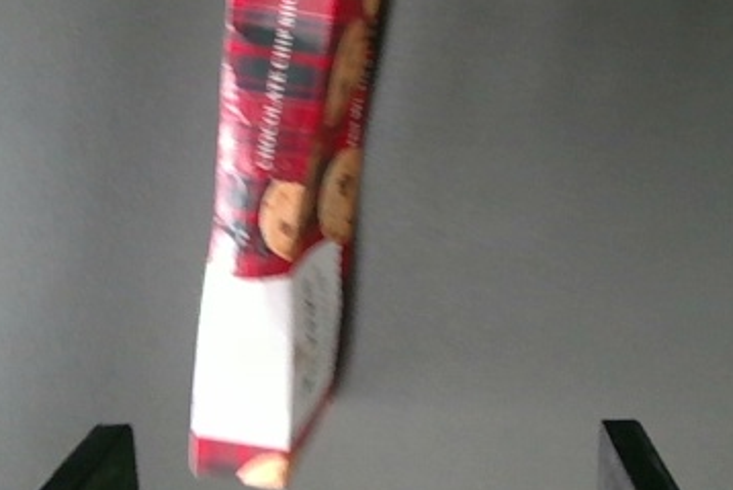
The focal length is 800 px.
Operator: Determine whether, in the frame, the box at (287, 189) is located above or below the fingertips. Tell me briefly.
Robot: The box at (287, 189) appears above the fingertips in the frame.
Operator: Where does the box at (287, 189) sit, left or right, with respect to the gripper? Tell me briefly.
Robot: Left, no doubt.
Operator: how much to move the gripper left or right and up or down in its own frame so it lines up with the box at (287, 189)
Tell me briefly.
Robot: You'd move 37 mm to the left and 21 mm up.
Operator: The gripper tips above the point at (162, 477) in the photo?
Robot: Yes.
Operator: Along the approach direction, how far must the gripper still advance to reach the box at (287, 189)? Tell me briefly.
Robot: That'd be 143 mm.
